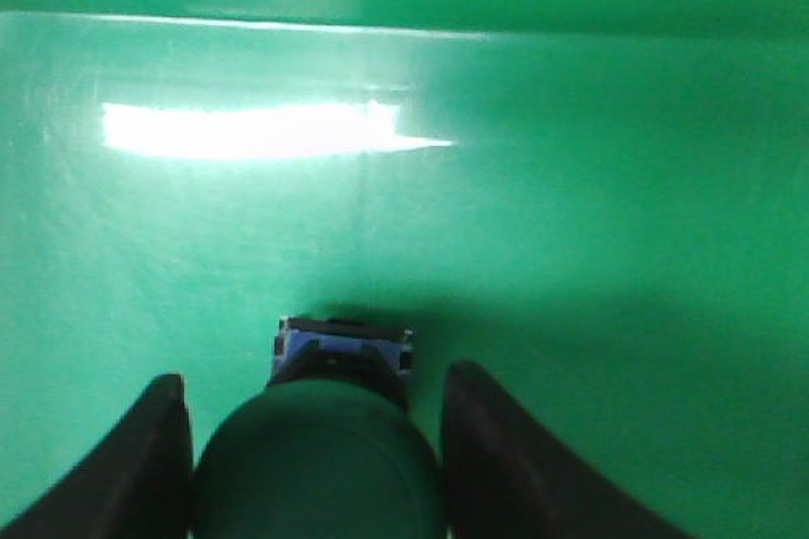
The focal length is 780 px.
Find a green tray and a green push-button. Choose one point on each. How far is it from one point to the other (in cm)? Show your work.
Green tray: pixel (608, 241), depth ≈ 17.6 cm
Green push-button: pixel (319, 504), depth ≈ 10.6 cm
Gap across the image ≈ 7.4 cm
Depth gap = 17.6 - 10.6 = 7.0 cm
Total distance = sqrt(gap across the image^2 + depth gap^2) = sqrt(7.4^2 + 7.0^2) = 10.2 cm
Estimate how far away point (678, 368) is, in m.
0.175
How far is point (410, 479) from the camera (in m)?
0.105
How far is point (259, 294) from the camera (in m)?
0.193
